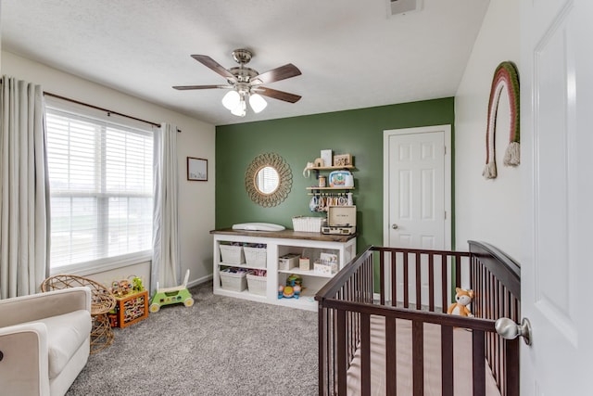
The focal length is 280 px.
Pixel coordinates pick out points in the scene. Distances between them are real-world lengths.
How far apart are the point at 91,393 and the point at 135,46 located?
2.39 meters

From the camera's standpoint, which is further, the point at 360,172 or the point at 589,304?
the point at 360,172

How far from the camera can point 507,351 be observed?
0.88 m

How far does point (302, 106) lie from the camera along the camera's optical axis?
137 inches

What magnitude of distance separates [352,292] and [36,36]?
2.77 m

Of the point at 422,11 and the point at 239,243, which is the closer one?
the point at 422,11

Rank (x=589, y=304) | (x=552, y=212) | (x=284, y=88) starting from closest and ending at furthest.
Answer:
(x=589, y=304) < (x=552, y=212) < (x=284, y=88)

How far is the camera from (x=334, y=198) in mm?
3590

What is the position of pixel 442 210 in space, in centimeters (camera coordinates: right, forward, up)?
(164, 315, -15)

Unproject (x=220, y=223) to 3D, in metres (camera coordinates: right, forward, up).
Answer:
(-1.20, 4.46, -0.40)

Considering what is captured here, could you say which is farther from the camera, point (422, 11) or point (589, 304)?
point (422, 11)

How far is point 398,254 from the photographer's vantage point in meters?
3.15

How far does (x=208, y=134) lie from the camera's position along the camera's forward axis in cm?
434

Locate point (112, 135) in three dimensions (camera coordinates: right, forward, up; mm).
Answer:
(-1981, 3031, 669)

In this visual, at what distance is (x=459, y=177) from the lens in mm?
2859

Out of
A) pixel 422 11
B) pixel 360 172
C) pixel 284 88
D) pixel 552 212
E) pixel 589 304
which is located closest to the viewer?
pixel 589 304

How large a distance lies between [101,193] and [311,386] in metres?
2.72

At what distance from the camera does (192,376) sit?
1.97m

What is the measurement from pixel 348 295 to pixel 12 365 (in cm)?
179

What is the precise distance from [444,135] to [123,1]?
3.09 meters

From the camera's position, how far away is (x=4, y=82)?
6.98 feet

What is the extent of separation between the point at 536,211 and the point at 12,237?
3.10 m

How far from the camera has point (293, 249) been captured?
3812mm
